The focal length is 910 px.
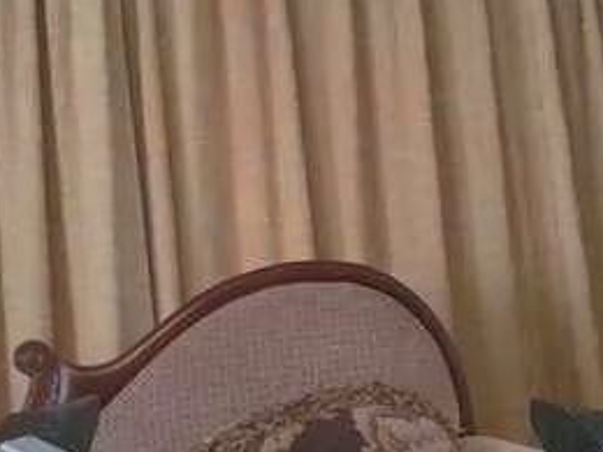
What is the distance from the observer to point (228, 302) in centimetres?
172.0

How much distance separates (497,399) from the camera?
2.374 meters

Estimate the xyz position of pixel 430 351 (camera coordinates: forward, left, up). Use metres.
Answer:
(1.755, -0.246, -0.239)

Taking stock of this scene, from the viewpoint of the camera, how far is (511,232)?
2.434 m

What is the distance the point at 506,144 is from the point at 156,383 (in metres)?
1.252

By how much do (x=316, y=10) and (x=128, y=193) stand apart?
2.300ft

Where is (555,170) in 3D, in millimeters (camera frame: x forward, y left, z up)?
(2434, -675, 149)

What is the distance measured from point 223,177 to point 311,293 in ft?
2.235

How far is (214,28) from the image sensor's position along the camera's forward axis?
235.0 cm

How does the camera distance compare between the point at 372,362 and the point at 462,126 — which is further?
the point at 462,126

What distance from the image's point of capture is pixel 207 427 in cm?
160.6

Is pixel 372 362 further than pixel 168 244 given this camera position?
No

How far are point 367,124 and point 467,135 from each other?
0.271 metres

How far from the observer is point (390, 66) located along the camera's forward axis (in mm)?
2418

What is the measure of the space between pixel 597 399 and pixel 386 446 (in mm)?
1090

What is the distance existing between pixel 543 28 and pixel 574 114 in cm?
24.8

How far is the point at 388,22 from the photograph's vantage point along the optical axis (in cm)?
242.8

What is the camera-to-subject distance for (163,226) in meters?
2.240

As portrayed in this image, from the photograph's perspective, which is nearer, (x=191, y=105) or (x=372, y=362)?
(x=372, y=362)

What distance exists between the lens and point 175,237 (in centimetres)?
224.7

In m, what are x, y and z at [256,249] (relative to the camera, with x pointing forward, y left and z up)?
(2.318, 0.115, -0.058)
